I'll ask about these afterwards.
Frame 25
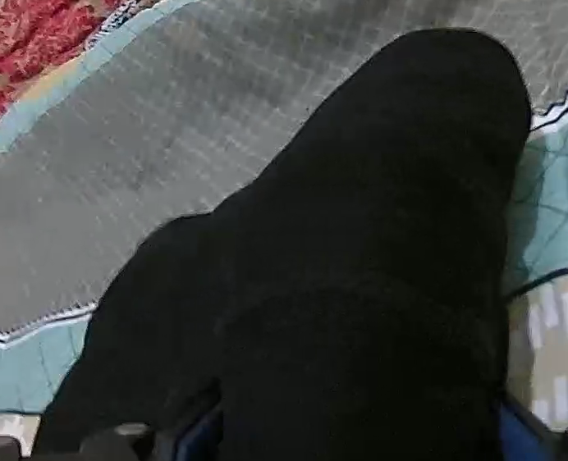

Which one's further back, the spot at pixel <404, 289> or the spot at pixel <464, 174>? the spot at pixel <464, 174>
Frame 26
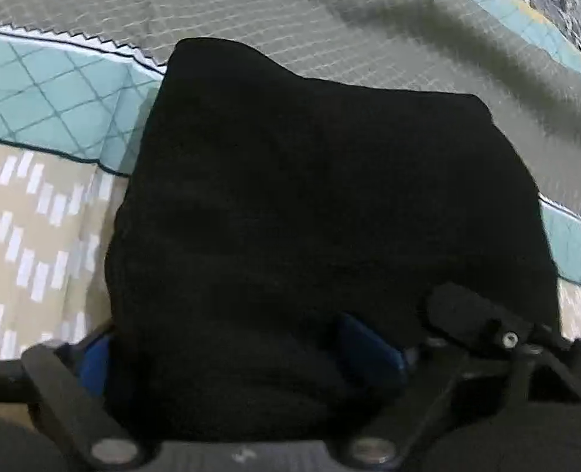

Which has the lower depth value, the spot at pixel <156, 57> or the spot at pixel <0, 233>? the spot at pixel <0, 233>
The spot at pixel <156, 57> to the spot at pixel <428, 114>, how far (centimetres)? 16.1 cm
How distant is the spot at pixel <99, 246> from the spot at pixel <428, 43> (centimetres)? 36.3 cm
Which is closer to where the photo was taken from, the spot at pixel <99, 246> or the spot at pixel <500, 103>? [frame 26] the spot at pixel <99, 246>
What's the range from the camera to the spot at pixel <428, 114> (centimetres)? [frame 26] 19.9 cm
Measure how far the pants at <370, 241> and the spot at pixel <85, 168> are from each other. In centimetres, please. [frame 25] 52.0 cm
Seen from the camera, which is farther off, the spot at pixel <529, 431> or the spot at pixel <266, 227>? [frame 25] the spot at pixel <266, 227>
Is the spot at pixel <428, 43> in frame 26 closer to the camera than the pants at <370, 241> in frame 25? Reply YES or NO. NO
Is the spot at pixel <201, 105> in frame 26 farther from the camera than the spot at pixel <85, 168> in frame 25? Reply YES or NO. NO
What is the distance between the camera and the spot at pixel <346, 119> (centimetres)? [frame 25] 16.9 cm
